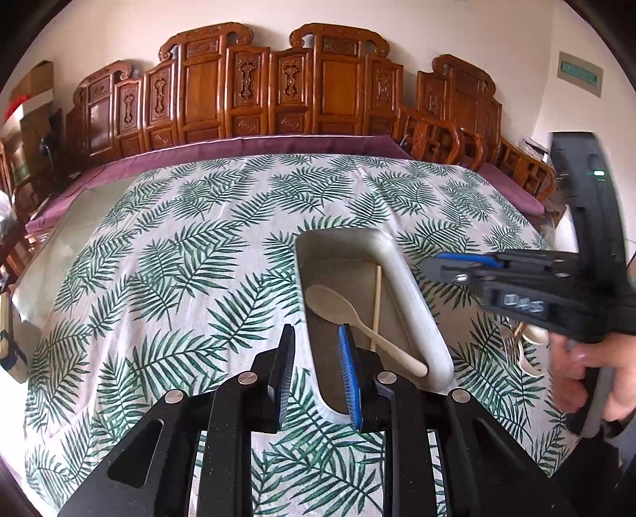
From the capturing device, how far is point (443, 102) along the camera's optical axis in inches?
40.89

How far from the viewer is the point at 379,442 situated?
0.178 metres

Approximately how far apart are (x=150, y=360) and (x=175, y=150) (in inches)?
43.84

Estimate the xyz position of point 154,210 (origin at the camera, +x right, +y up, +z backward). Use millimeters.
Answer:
(-324, 119, -397)

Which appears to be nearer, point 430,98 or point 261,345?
point 261,345

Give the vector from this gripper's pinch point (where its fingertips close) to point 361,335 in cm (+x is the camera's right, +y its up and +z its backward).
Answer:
(4.8, -3.5, -12.4)

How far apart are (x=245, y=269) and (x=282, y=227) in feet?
0.332

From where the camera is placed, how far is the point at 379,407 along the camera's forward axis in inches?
2.86

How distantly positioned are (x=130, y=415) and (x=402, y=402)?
261 mm

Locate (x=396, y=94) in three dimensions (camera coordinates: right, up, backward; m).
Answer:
(0.422, 0.944, -1.014)

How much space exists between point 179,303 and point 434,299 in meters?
0.327

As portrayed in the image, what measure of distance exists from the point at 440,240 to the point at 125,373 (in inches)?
19.76

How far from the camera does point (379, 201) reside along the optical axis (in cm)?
45.4

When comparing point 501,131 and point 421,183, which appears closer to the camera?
point 421,183

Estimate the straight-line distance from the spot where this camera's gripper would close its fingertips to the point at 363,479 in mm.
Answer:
155

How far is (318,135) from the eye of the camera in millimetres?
1066

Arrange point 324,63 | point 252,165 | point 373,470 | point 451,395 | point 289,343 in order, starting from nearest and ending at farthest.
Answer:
point 451,395 < point 289,343 < point 373,470 < point 252,165 < point 324,63

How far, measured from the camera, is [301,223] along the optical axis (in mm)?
385

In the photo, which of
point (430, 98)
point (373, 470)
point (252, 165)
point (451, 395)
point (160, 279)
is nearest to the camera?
point (451, 395)

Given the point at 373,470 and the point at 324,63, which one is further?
the point at 324,63

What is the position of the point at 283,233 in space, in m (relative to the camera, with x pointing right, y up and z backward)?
(-0.051, 0.057, -0.365)

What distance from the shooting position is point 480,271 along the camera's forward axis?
0.419 ft

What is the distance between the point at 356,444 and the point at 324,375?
75 millimetres

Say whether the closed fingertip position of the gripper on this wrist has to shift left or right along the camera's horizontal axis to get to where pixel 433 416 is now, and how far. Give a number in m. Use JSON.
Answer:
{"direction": "right", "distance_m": 0.041}

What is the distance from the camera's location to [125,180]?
500 millimetres

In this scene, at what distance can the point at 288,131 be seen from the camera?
108.7 cm

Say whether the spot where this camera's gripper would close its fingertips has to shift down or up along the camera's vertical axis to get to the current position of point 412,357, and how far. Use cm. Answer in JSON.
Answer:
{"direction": "down", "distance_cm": 5.4}
